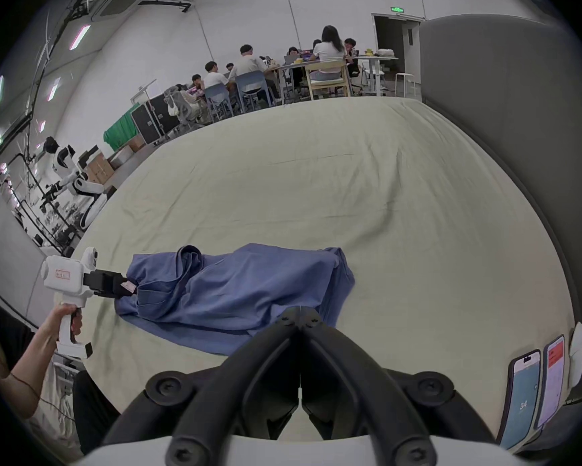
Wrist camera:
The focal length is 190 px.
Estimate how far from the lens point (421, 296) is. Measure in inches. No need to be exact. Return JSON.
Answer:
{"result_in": 8}
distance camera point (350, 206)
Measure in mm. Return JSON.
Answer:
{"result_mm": 339}
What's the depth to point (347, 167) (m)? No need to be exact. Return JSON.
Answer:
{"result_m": 0.42}
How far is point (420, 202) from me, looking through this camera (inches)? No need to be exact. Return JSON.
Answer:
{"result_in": 12}
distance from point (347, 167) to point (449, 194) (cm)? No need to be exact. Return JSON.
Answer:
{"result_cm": 24}
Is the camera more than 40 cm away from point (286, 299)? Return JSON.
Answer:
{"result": false}
